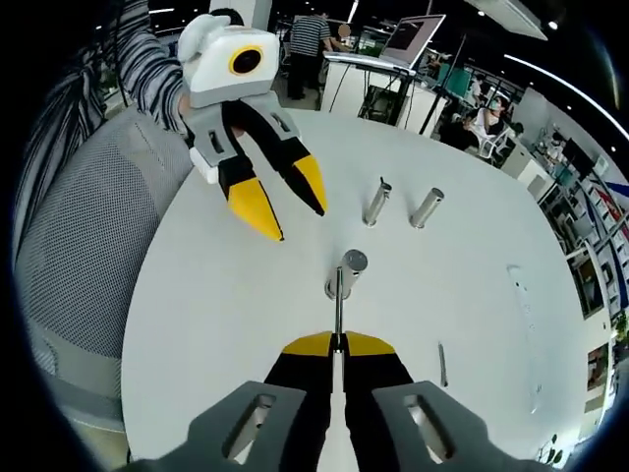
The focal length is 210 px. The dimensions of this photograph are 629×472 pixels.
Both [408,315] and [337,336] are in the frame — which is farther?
[408,315]

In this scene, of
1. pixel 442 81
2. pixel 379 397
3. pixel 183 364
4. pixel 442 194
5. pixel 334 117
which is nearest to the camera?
pixel 379 397

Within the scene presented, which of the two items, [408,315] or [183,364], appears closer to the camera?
[183,364]

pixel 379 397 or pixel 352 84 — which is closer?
pixel 379 397

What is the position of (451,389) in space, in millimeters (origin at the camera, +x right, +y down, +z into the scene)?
(139, 168, 156)

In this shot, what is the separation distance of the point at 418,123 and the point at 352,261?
2.062 meters

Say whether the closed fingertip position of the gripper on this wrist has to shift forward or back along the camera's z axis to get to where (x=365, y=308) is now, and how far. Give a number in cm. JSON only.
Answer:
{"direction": "forward", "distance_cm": 7.7}

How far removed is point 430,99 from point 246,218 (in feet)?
6.802

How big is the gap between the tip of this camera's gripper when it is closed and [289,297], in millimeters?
81

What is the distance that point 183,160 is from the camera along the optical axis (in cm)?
26.4

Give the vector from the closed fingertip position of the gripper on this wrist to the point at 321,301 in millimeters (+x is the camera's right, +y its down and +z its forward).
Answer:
(-10, -2, 74)

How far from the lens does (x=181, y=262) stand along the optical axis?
19.0 centimetres

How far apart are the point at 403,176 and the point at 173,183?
0.397 meters

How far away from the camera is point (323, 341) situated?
0.097 meters

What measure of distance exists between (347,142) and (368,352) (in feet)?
1.310

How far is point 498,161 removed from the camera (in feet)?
7.652

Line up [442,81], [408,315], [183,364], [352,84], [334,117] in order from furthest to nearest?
[352,84]
[442,81]
[334,117]
[408,315]
[183,364]

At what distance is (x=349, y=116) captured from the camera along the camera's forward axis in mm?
485

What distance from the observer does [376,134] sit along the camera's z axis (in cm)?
44.5

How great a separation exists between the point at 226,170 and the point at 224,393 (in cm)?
18.4

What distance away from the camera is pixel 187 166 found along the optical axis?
0.274 meters

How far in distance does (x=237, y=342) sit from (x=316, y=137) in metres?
0.380

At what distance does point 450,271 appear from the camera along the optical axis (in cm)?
24.8

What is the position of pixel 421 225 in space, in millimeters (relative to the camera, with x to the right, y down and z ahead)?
(134, -21, 278)

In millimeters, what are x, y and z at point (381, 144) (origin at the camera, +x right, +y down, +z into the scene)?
(120, -214, 417)

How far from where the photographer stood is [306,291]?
0.202 metres

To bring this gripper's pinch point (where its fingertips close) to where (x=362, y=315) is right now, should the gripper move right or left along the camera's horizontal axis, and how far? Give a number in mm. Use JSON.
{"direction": "right", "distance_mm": 30}
